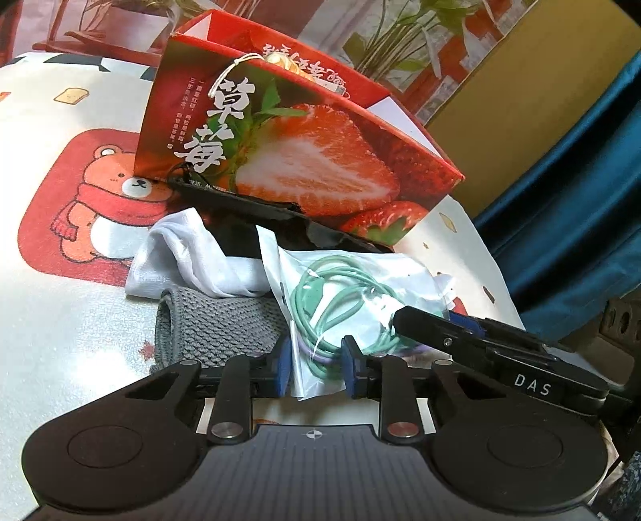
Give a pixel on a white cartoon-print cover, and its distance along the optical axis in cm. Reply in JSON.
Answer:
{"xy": [60, 281], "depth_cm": 14.1}

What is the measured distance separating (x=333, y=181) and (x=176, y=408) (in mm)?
239

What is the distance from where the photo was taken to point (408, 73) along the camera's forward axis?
0.56 m

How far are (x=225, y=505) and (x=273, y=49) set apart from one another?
449mm

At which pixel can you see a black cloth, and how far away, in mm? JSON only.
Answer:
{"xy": [248, 209], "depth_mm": 209}

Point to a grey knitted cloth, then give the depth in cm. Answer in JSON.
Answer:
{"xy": [216, 325], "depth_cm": 14.9}

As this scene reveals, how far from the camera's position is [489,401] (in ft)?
0.21

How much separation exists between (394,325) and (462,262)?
0.38 m

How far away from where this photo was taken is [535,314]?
20.01 inches

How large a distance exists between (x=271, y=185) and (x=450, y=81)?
62.8 cm

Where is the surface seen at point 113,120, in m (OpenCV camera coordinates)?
(-0.220, -0.165, 0.240)

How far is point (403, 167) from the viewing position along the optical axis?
0.26 metres

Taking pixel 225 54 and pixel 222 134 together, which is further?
pixel 222 134

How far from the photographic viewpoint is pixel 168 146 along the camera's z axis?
20.3cm

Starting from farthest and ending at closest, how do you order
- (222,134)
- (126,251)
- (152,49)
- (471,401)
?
1. (152,49)
2. (222,134)
3. (126,251)
4. (471,401)

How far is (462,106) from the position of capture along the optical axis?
61.5 centimetres

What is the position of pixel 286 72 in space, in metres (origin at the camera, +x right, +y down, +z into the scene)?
(-0.020, -0.139, 0.176)

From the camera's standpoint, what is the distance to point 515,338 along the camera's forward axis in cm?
18.8

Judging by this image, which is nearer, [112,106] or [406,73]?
[112,106]

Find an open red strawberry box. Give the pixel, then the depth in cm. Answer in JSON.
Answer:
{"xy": [289, 148], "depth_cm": 22.9}

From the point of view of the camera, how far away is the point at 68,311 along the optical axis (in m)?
0.14

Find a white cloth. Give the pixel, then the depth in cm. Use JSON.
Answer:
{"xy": [188, 257], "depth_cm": 15.9}

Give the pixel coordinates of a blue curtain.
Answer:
(581, 200)
